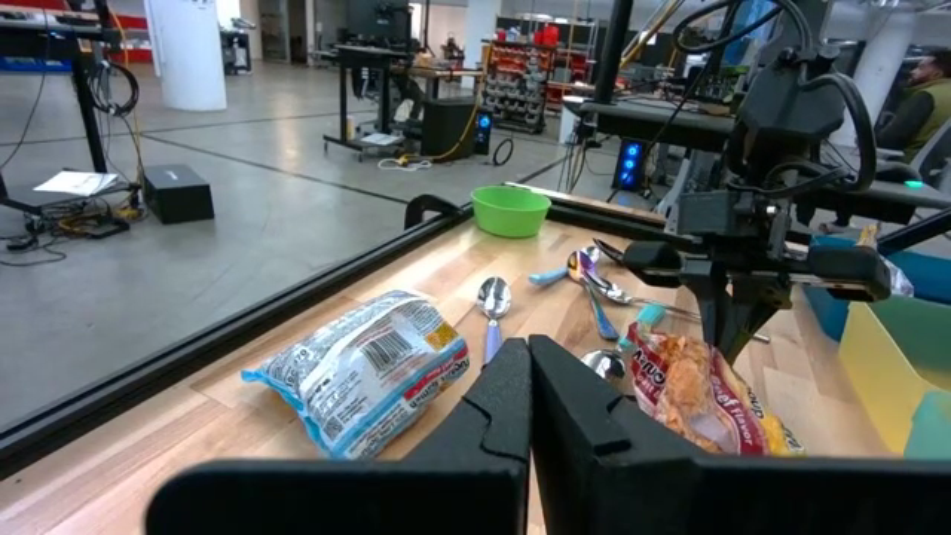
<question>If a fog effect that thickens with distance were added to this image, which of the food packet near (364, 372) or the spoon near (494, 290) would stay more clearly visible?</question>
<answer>The food packet.</answer>
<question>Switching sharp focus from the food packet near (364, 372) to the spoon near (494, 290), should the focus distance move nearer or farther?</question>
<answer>Farther.</answer>
